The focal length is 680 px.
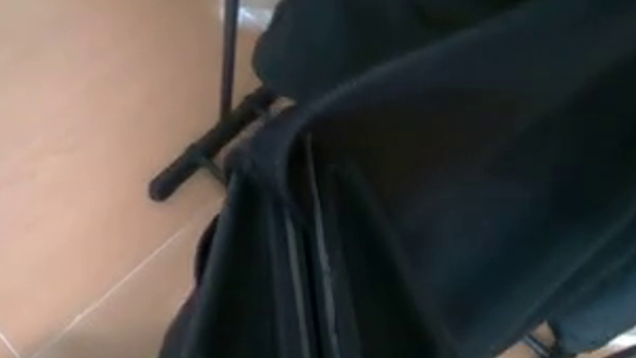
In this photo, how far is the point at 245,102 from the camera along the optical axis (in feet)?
4.723

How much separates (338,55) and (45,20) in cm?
112.5

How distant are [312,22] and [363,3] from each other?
5.9 centimetres

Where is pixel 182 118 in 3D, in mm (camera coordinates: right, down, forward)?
(-291, -129, 1462)

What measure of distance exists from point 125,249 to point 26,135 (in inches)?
12.97

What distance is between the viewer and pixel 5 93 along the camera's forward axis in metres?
1.411

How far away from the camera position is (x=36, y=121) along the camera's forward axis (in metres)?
1.395

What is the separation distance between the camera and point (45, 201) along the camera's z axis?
4.341 ft

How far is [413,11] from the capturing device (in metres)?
0.553

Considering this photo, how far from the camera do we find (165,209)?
1.364 metres

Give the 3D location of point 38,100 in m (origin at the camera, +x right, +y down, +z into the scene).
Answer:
(-0.594, -0.169, 1.419)

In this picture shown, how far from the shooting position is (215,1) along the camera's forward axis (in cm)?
161.8

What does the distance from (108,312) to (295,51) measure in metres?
0.804

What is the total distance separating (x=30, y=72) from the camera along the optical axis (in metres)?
1.443

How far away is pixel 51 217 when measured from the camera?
131.0 centimetres

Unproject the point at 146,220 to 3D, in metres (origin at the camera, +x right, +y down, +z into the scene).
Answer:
(-0.341, 0.081, 1.344)

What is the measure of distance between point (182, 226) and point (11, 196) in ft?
1.133
